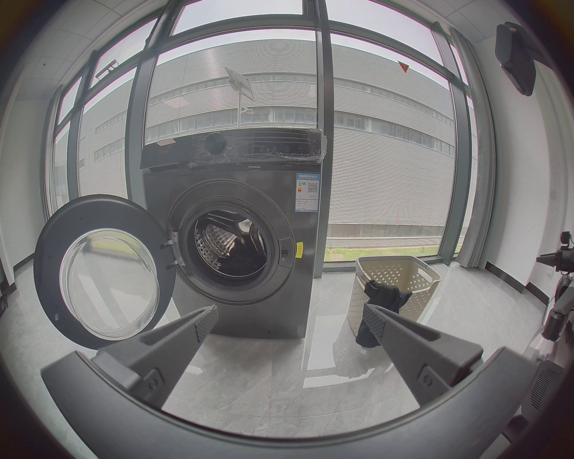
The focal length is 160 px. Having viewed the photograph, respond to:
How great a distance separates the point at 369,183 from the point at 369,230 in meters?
0.379

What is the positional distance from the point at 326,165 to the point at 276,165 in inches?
23.34

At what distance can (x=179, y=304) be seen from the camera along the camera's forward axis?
55.7 cm

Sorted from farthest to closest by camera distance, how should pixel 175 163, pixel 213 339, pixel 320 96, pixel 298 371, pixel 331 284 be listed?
pixel 331 284
pixel 320 96
pixel 213 339
pixel 298 371
pixel 175 163

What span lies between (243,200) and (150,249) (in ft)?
1.070

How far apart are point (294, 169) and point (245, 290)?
437 millimetres

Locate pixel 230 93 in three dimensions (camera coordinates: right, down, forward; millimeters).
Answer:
(-392, -951, 831)

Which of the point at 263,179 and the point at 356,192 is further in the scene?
the point at 356,192

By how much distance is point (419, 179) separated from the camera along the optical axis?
1034 mm

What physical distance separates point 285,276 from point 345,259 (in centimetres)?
88.0

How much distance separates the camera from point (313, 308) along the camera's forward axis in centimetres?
83.6

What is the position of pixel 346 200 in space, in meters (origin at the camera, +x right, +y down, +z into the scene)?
(0.434, -0.205, 1.074)

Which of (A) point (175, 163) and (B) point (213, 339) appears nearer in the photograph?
(A) point (175, 163)

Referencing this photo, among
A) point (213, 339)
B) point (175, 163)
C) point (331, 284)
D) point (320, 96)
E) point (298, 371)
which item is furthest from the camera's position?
point (331, 284)

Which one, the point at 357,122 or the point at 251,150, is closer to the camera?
the point at 251,150

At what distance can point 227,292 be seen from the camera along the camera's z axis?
0.534 m

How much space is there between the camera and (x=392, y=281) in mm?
735

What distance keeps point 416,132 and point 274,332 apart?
1687 millimetres

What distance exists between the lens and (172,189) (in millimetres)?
411

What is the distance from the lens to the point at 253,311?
1.836ft

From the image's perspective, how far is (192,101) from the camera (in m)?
0.831

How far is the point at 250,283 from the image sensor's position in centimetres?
52.6

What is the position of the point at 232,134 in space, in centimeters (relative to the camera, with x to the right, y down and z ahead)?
(-15.1, -26.3, 37.5)
